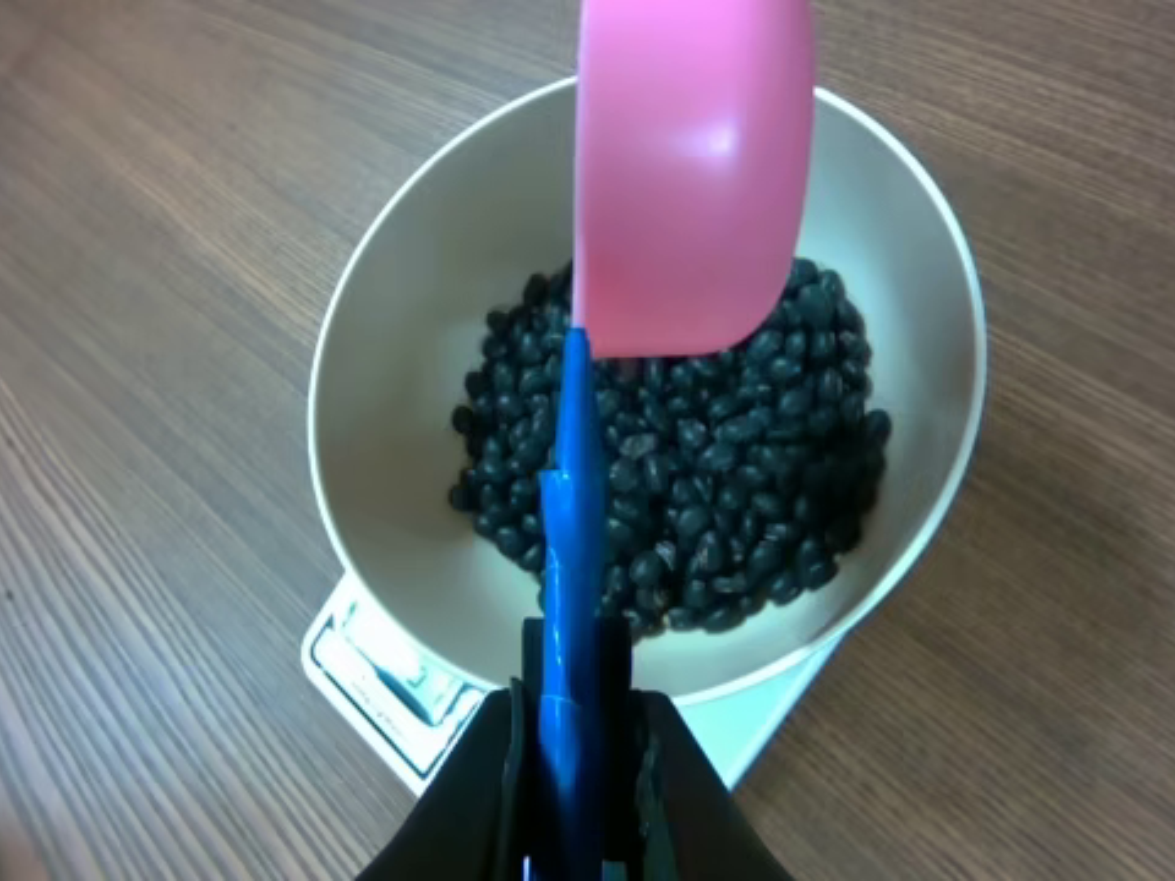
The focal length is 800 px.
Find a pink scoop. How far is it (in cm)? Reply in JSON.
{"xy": [696, 64], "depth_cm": 10.4}
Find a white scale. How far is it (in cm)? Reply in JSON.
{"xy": [402, 701], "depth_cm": 27.6}
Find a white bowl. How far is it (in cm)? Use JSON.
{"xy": [473, 228], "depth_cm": 24.5}
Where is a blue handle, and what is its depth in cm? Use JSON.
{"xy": [571, 485], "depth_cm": 9.5}
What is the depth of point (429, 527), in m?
0.236
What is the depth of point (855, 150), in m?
0.191
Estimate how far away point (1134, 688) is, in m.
0.223
